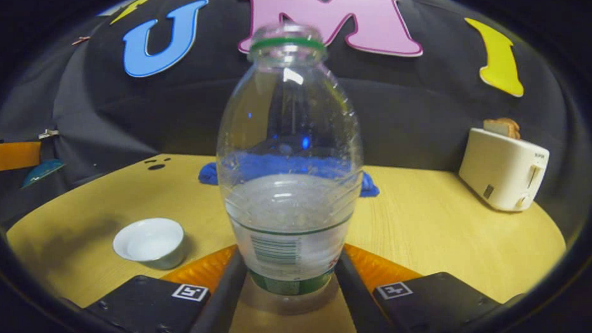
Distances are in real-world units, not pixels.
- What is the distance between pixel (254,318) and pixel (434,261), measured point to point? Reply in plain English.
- From pixel (254,318) to pixel (434,261) it is 21 cm.
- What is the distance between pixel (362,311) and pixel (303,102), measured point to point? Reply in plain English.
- From pixel (362,311) to pixel (303,102) it is 10 cm.
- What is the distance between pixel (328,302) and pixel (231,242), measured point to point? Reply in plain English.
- From pixel (328,302) to pixel (231,242) it is 14 cm.
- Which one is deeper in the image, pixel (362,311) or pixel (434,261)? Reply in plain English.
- Between pixel (434,261) and pixel (362,311), the one lying at greater depth is pixel (434,261).
